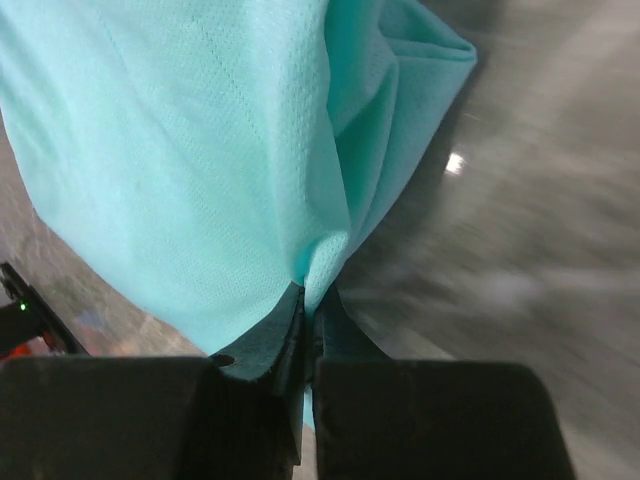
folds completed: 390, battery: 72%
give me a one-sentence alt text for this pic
a dark two-fingered gripper pinches a piece of soft turquoise fabric above a shiny grey surface.

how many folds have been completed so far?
390 folds have been completed so far.

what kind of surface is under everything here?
a shiny, mottled grey-brown surface

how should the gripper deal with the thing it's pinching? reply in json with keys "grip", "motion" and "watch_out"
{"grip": "keep a firm but gentle pinch on the fabric", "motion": "lift or drag slowly so it doesn't bunch up", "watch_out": "loose folds slipping out or snagging"}

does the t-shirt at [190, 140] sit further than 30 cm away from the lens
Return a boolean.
False

